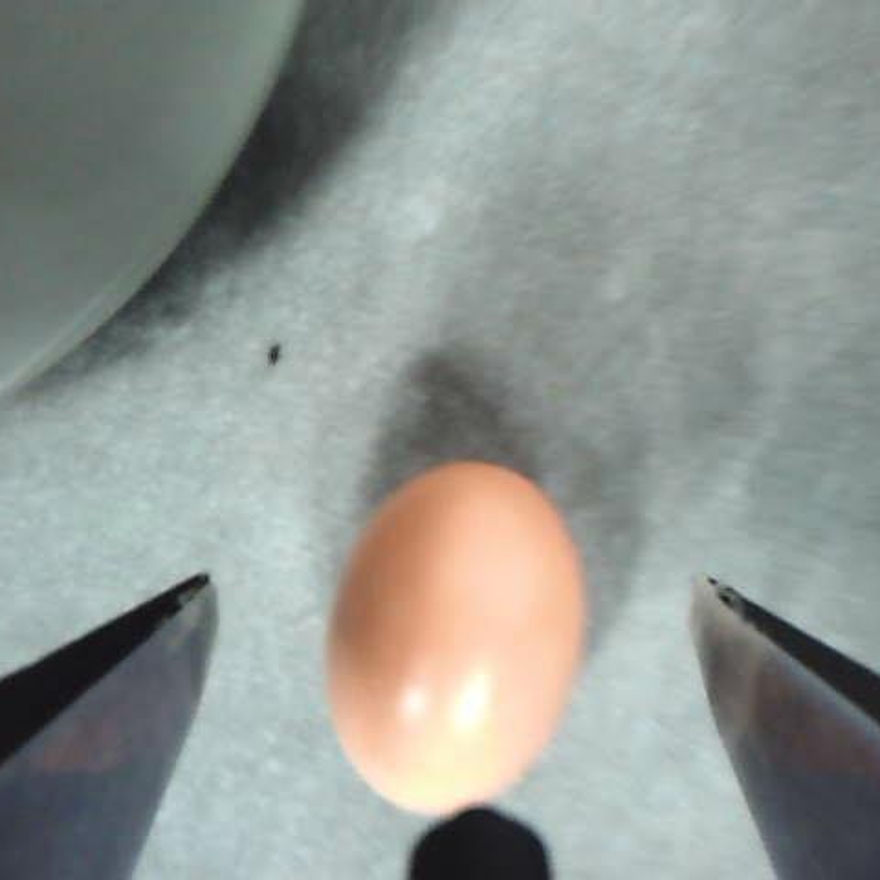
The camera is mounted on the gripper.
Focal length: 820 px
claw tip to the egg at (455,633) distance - 1 cm
